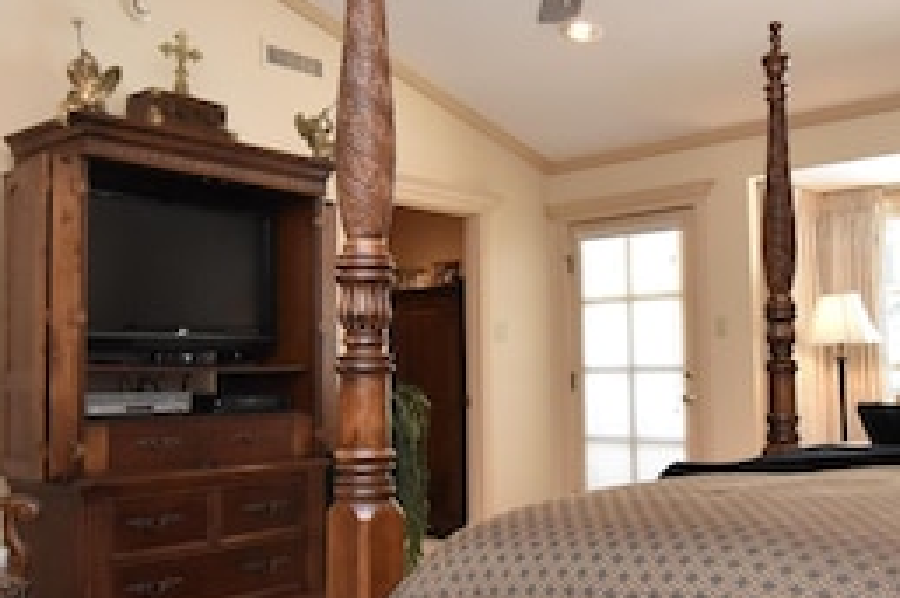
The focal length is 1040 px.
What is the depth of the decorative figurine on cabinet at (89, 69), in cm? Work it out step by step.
Edges: (80, 17), (66, 114)
True span ≈ 35.0 cm
Apparent span = √((80 - 66)² + (114 - 17)²) = 98 px
Distance from the camera = focal length · true span / apparent span = 1040 · 35.0 / 98 = 371.4 cm
